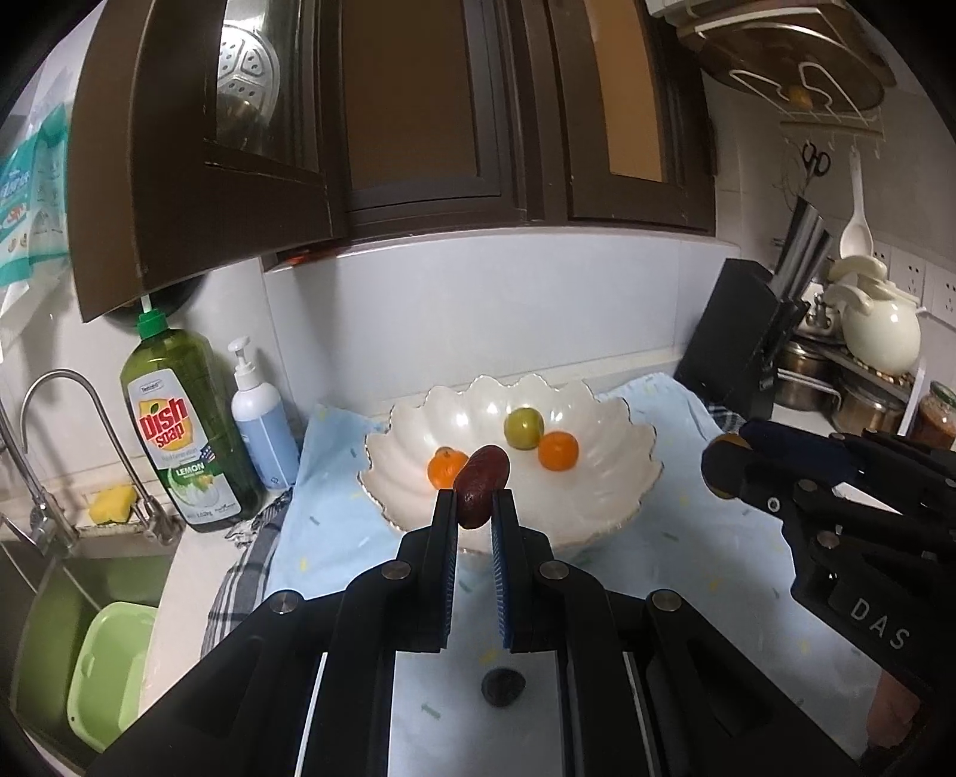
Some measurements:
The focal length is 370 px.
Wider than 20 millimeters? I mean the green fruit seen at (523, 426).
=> yes
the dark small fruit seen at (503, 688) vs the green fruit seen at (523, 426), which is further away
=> the green fruit
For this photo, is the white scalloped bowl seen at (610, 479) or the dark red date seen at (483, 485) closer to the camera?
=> the dark red date
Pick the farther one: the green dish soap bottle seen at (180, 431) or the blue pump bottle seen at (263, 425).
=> the blue pump bottle
